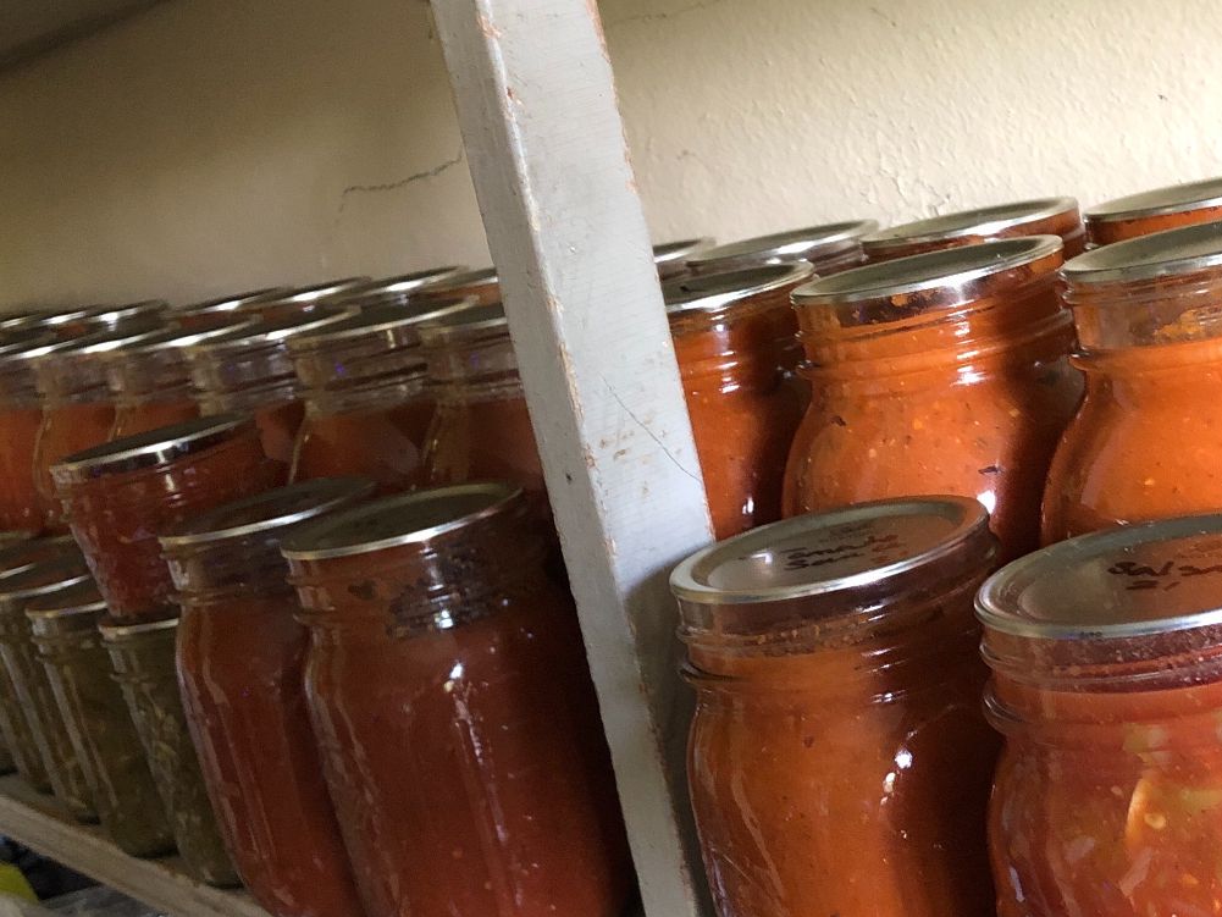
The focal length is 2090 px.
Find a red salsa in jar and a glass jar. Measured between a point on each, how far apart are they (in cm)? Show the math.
Red salsa in jar: pixel (154, 501), depth ≈ 78.8 cm
Glass jar: pixel (259, 699), depth ≈ 73.8 cm
Difference in the image plane ≈ 8.6 cm
Depth difference = 78.8 - 73.8 = 5.0 cm
Straight-line distance = sqrt(difference in the image plane^2 + depth difference^2) = sqrt(8.6^2 + 5.0^2) = 9.9 cm
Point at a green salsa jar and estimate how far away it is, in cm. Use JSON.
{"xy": [169, 743], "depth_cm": 81.6}
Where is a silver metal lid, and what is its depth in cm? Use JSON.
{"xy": [1173, 574], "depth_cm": 52.1}
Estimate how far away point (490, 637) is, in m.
0.68
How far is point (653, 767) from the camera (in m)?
0.63
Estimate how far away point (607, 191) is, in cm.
60.0
